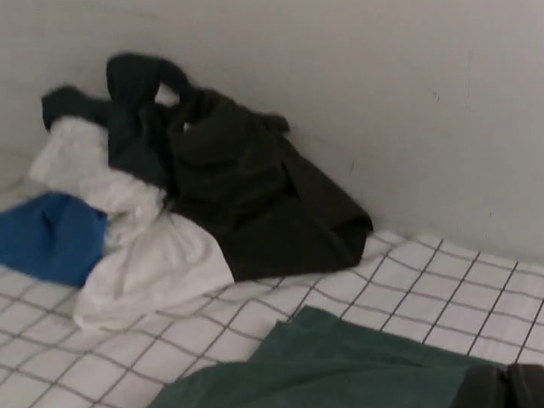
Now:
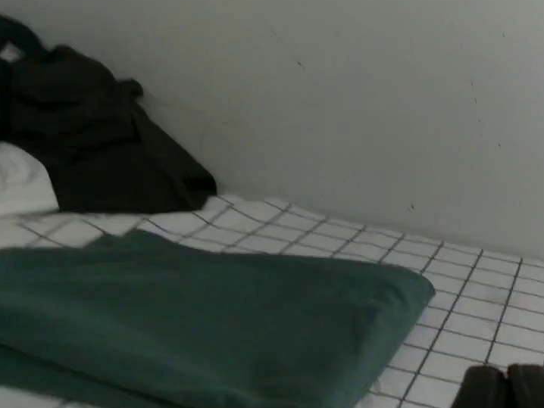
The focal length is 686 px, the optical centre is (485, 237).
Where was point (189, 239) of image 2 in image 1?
[352, 308]
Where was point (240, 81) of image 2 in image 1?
[382, 129]
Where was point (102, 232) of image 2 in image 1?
[276, 314]
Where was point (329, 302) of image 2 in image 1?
out of view
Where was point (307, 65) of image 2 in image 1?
[446, 113]
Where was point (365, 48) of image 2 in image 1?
[504, 94]
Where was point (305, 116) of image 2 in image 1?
[449, 161]
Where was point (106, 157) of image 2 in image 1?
[269, 223]
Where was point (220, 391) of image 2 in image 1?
out of view
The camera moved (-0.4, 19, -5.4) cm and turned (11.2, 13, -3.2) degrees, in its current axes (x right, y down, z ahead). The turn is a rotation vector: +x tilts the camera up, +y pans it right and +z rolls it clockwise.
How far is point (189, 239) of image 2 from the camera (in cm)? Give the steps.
Same point in image 1: (352, 308)
Lens distortion: small
Without the rotation = (352, 308) rotated by (-11.2, -13, 3.2) degrees = (162, 447)
Parallax in y = 447 - 239 = 208 px
Pixels from centre = 447 - 237 = 210 px
Depth = (focal length · move down - pixels from centre · move ahead) / parallax = (686 · 19 - 210 · (-5.4)) / 208 = (13034 - (-1134)) / 208 = 14168 / 208 = 68.1 cm
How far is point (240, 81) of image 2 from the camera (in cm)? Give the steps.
Same point in image 1: (382, 129)
Lens distortion: small
Without the rotation = (382, 129) rotated by (-11.2, -13, 3.2) degrees = (219, 252)
Parallax in y = 252 - 81 = 171 px
Pixels from centre = 252 - 237 = 15 px
Depth = (focal length · move down - pixels from centre · move ahead) / parallax = (686 · 19 - 15 · (-5.4)) / 171 = (13034 - (-81)) / 171 = 13115 / 171 = 76.7 cm
